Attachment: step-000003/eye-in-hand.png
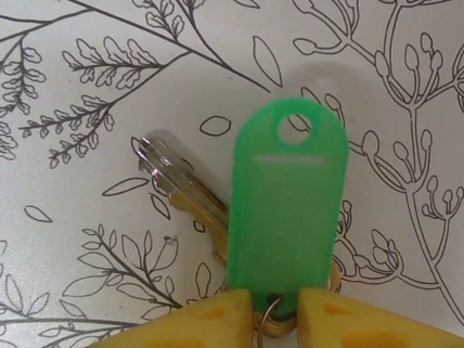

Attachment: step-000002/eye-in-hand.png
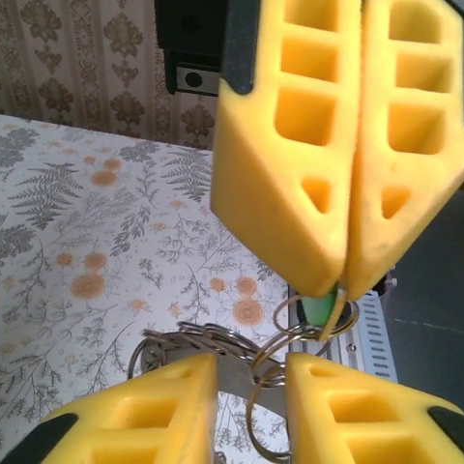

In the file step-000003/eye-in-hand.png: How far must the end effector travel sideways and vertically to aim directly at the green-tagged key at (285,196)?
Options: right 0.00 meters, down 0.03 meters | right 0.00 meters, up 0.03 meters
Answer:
right 0.00 meters, up 0.03 meters
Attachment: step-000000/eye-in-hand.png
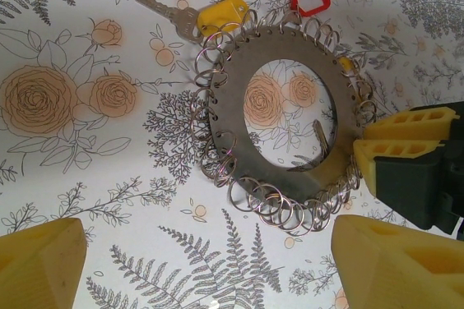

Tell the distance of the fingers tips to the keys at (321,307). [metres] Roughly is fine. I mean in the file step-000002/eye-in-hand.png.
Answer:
0.03 meters.
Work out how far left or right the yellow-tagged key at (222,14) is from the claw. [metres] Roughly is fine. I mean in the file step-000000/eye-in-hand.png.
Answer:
Right 0.01 meters.
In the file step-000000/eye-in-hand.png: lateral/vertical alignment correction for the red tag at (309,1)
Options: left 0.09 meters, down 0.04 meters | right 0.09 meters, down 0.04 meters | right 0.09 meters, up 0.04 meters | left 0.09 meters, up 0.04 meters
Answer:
right 0.09 meters, up 0.04 meters
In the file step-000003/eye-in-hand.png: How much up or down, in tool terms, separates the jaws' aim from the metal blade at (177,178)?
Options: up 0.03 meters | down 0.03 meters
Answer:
up 0.03 meters
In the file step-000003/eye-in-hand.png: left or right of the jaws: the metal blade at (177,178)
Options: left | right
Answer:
left
